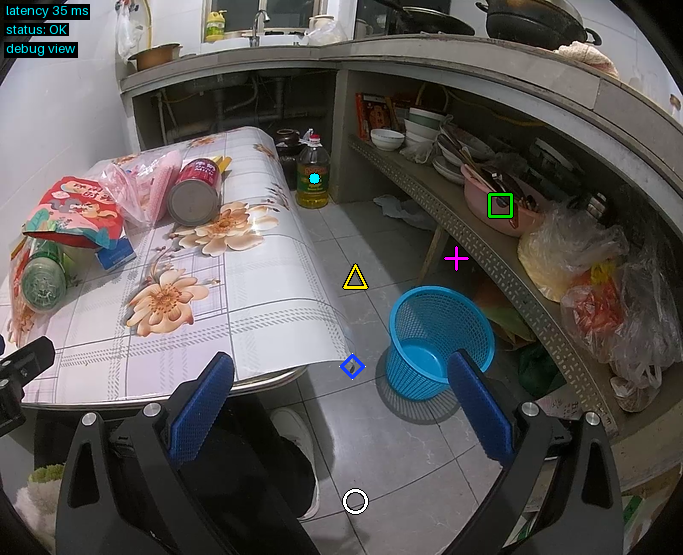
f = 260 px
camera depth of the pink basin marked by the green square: 16 inches
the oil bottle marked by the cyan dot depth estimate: 44 inches
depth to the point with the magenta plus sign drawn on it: 40 inches
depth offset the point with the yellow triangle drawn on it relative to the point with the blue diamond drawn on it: 28 inches
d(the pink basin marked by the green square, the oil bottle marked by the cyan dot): 35 inches
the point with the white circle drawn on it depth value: 17 inches
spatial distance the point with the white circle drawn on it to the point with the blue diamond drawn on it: 19 inches
